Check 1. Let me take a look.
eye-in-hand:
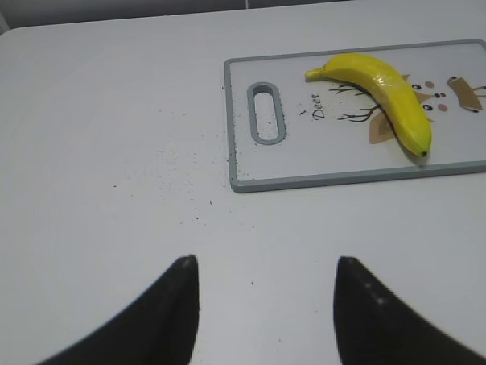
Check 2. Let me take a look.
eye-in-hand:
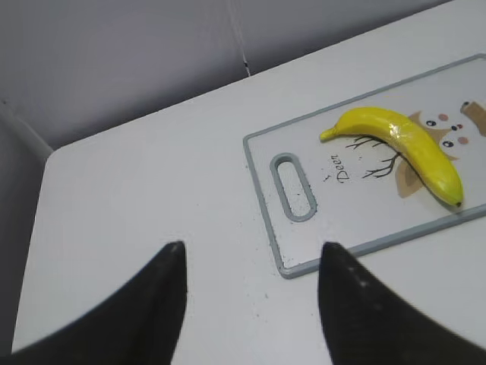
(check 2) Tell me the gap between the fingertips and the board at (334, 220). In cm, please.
32.0

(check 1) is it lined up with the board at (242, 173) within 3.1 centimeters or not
No.

